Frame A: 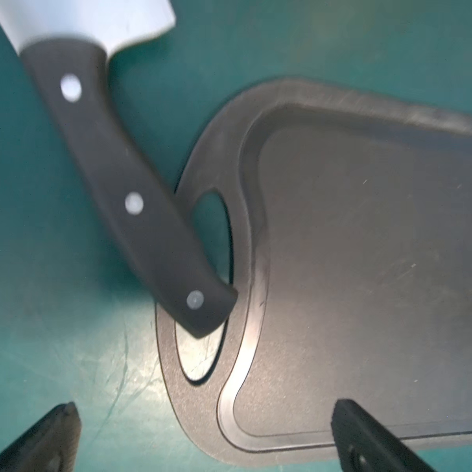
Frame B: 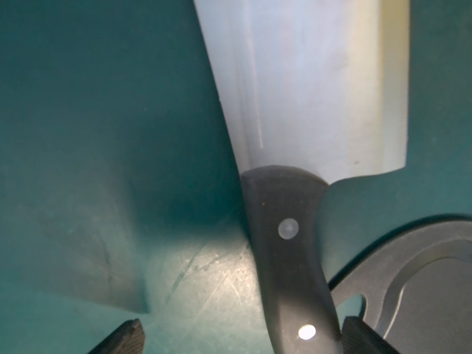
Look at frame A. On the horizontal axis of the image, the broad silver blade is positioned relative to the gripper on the left.
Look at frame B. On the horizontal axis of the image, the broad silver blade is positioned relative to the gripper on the right.
